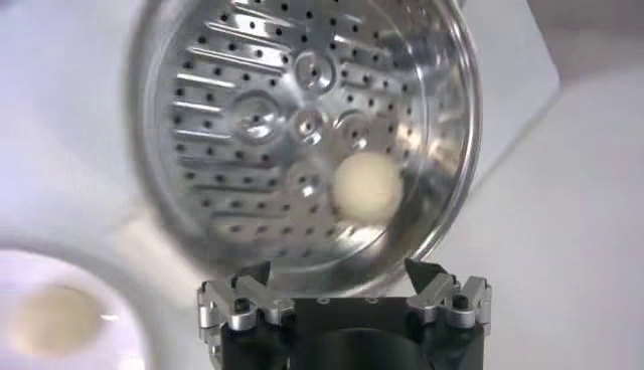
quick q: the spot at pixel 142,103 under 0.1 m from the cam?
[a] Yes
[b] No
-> b
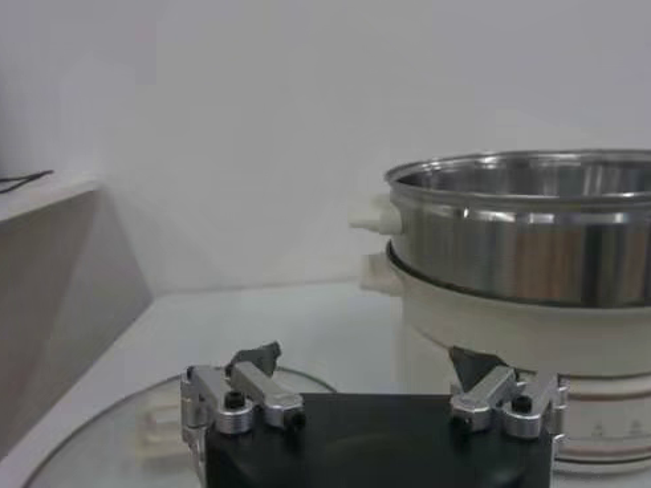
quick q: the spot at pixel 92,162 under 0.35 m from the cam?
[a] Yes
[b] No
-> b
